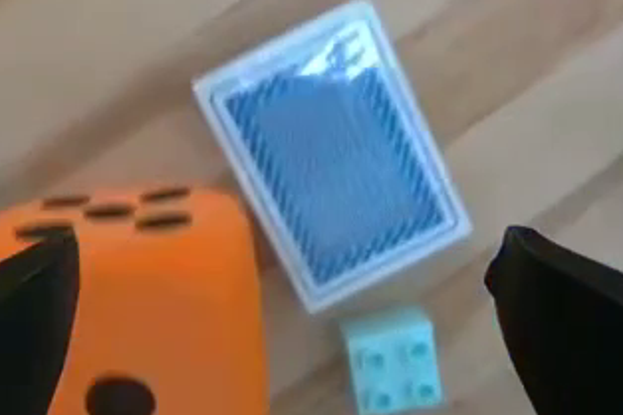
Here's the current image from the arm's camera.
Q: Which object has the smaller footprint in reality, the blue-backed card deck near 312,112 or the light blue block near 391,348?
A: the light blue block
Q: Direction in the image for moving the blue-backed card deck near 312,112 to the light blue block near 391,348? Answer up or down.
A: down
